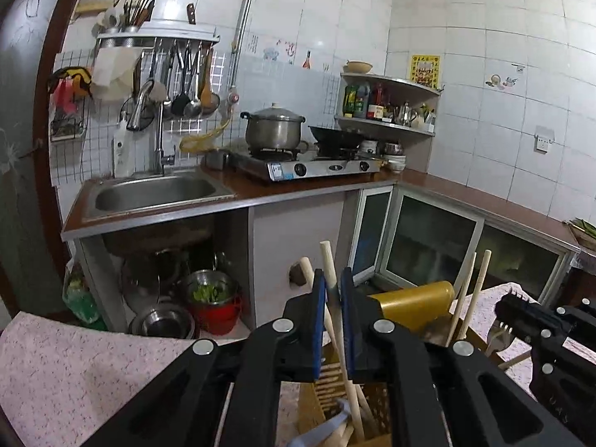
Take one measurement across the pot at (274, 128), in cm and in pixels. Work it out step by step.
True size: about 23.8 cm
Edges: (245, 130), (301, 130)
Apparent size = 301 - 245 = 56 px
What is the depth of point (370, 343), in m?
0.076
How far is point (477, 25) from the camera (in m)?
1.287
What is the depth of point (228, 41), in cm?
101.1
